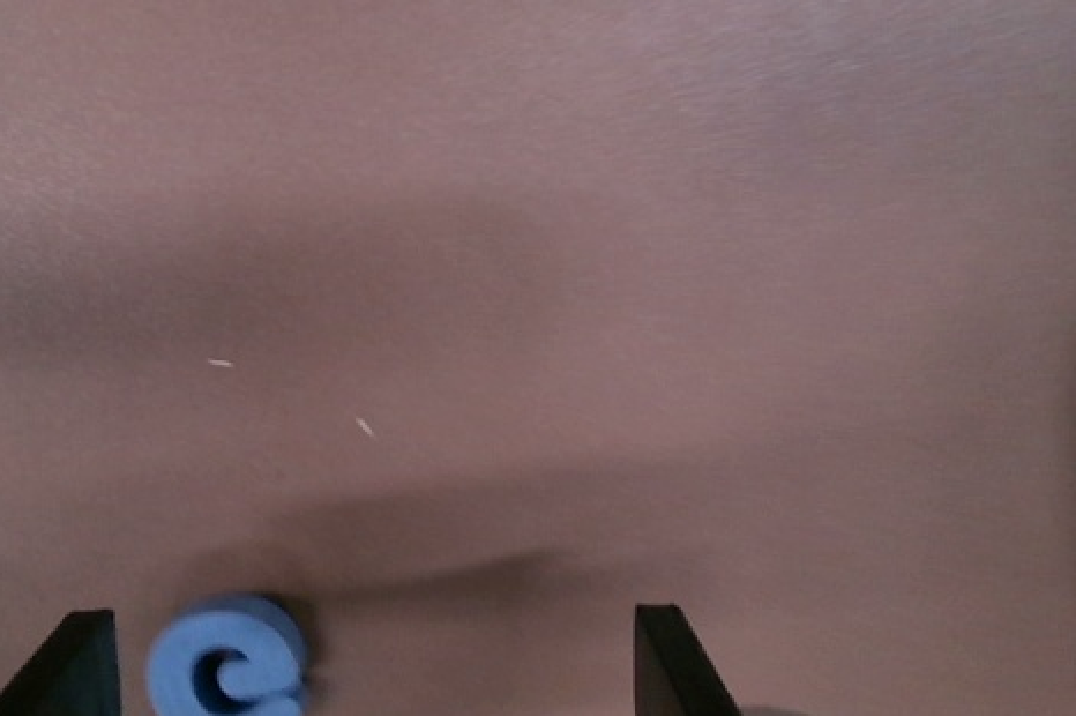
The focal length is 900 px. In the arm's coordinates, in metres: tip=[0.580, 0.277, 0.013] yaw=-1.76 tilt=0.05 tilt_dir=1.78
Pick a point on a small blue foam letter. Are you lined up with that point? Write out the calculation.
Small blue foam letter: at (229, 675)
Spot straight below the gripper: (385, 577)
Error right in the image ≈ -0.031 m
Error up in the image ≈ -0.018 m
Image right, in the arm's axes = (cos(yaw), sin(yaw)) = (cos(-1.76), sin(-1.76)) = (-0.188, -0.982)
Image up, in the arm's axes = (-sin(yaw), cos(yaw)) = (0.982, -0.188)
Move = error right × image right + error up × image up = -0.031 × (-0.188, -0.982) + (-0.018) × (0.982, -0.188) = (-0.012, 0.034) m
New position = tip + move = (0.580, 0.277) + (-0.012, 0.034) = (0.568, 0.311) m
Length of the move = √((-0.012)² + 0.034²) = 0.036 m
Lined up (within 0.02 m)? 0.036 ≥ 0.02, so no
